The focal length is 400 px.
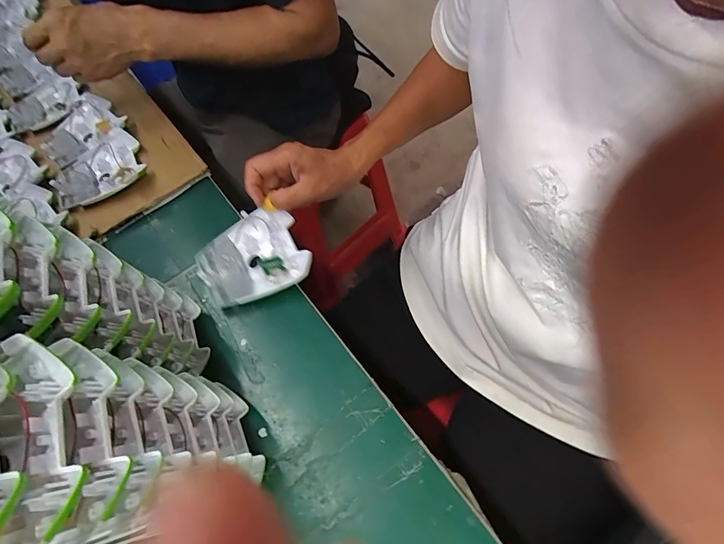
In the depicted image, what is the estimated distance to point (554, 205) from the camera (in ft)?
0.885

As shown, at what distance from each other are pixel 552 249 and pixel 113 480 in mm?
318

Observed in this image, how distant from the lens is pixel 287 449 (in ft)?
1.153

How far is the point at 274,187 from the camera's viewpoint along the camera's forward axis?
1.437 feet

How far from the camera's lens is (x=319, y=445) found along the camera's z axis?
0.350 m

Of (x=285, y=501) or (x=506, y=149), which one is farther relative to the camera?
(x=285, y=501)

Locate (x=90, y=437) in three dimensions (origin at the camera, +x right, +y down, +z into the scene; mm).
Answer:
(-145, 88, 215)

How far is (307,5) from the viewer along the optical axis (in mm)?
504

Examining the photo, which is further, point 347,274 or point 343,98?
point 347,274

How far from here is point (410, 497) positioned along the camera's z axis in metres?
0.323

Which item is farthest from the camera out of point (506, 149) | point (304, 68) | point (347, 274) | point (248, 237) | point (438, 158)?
point (438, 158)

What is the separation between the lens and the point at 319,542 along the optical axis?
318 mm

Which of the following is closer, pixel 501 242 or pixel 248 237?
pixel 501 242

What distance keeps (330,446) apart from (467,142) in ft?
4.172

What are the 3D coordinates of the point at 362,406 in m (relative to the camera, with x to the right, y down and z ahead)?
(0.000, 0.121, 0.361)

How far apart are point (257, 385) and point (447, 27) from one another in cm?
36.1

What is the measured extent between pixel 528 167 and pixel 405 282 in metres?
0.277

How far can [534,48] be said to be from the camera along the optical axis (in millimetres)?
234

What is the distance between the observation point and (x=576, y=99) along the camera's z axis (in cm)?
22.9

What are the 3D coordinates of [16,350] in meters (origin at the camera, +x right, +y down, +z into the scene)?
(-0.177, 0.040, 0.206)

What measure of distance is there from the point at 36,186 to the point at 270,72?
351 millimetres

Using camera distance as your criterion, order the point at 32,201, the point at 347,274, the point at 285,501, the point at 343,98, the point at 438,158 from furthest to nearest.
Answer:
the point at 438,158
the point at 347,274
the point at 343,98
the point at 32,201
the point at 285,501

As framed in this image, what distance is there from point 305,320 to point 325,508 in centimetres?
16.6
